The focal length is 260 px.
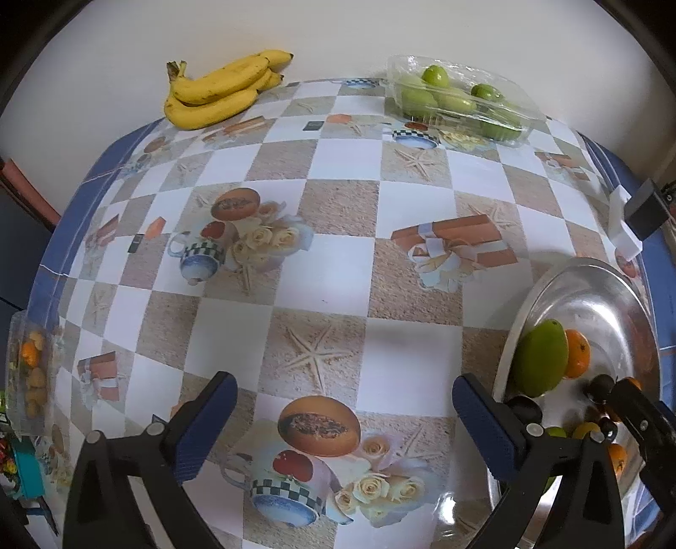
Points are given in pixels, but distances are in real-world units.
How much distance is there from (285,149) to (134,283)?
212mm

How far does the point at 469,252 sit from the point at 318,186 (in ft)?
0.456

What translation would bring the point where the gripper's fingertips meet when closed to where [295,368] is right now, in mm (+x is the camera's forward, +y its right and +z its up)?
(33, -30, -11)

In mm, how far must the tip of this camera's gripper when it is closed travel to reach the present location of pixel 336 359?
34

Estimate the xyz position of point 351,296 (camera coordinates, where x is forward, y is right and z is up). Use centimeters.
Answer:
(17.7, 0.6, 0.0)

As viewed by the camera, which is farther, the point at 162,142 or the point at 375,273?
the point at 162,142

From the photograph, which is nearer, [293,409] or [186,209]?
[293,409]

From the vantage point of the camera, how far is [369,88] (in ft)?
0.935

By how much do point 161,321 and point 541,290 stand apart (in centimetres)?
29.2

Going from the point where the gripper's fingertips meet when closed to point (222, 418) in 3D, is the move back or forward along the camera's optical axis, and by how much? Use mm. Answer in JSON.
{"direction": "back", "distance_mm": 43}

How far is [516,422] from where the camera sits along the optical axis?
65mm

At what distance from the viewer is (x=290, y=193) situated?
0.704 ft

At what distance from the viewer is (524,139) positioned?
0.230 metres

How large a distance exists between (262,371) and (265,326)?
1.25 inches

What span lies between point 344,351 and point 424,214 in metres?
0.124

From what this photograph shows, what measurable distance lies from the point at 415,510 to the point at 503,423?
112 mm

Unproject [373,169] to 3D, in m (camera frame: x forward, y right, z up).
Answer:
(0.216, 0.028, 0.116)

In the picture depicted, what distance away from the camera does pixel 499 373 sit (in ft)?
0.394

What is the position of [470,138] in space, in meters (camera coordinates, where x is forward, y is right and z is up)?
(0.229, 0.146, 0.181)

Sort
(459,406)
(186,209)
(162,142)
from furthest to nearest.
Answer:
(162,142) > (186,209) > (459,406)

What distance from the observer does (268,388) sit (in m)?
0.160

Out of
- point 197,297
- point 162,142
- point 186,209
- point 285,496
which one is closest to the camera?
point 285,496

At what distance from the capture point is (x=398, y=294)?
0.573 ft

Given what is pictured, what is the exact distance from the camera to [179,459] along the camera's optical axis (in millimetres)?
56

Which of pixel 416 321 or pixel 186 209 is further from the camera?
pixel 186 209

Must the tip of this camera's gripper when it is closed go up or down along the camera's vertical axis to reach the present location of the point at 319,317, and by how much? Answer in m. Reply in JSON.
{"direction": "up", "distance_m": 0.021}

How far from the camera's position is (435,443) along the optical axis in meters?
0.138
